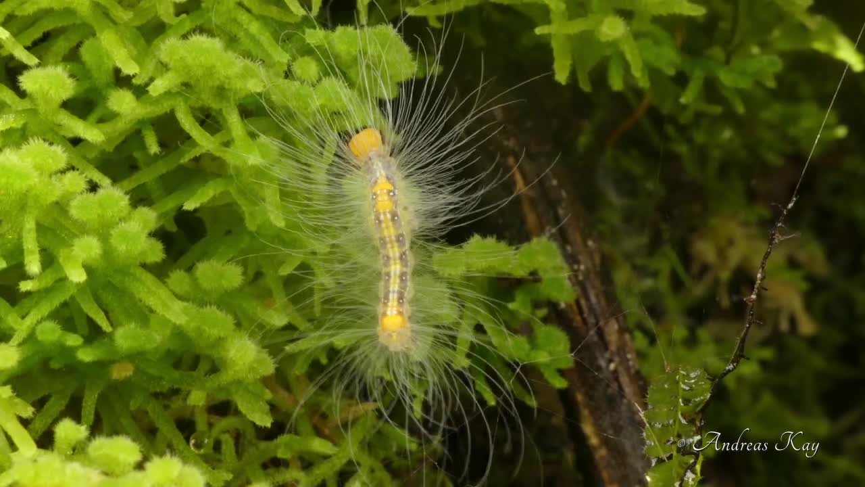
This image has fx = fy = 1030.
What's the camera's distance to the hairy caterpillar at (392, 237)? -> 0.097 m
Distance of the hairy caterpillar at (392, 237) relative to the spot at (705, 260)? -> 0.050 m
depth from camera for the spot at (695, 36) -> 0.117 m
